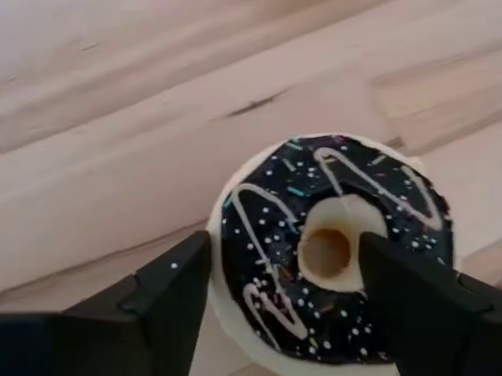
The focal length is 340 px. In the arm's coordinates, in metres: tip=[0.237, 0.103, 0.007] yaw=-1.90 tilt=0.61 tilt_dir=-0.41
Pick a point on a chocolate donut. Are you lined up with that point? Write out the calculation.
Chocolate donut: pixel (278, 273)
Spot straight below the gripper: (287, 250)
Gap right in the image ≈ -0.004 m
Gap up in the image ≈ -0.007 m
Image right, in the arm's axes = (cos(yaw), sin(yaw)) = (cos(-1.90), sin(-1.90)) = (-0.323, -0.946)
Image up, in the arm's axes = (-sin(yaw), cos(yaw)) = (0.946, -0.323)
Move = gap right × image right + gap up × image up = -0.004 × (-0.323, -0.946) + (-0.007) × (0.946, -0.323) = (-0.005, 0.006) m
New position = tip + move = (0.237, 0.103) + (-0.005, 0.006) = (0.232, 0.109) m
Length of the move = √((-0.005)² + 0.006²) = 0.008 m
Lined up (within 0.02 m)? 0.008 < 0.02, so yes
